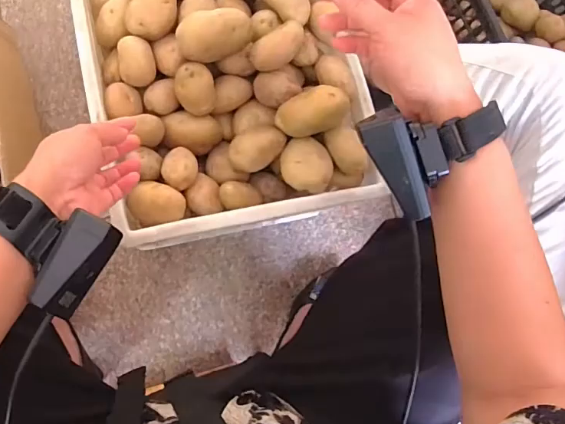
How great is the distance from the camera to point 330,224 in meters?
0.816

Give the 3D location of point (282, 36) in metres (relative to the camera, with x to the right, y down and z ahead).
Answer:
(0.007, -0.191, 0.492)

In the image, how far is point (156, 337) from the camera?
2.350 ft

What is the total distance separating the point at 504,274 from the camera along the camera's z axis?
28.4 centimetres

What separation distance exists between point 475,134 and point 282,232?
536 millimetres

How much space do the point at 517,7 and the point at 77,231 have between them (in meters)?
0.814

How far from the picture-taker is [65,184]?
30.1 centimetres

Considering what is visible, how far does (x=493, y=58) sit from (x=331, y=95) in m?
0.210

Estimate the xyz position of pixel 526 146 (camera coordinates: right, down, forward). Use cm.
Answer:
(26.8, -7.5, 46.3)

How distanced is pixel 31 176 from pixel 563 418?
38.6 centimetres

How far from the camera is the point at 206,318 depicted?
745mm

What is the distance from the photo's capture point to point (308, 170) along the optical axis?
20.40 inches

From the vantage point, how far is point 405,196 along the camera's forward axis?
0.295m

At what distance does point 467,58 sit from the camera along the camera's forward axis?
52.5cm

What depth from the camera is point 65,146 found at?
12.23 inches

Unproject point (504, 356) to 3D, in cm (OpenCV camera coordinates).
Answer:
(15.4, 9.0, 28.3)
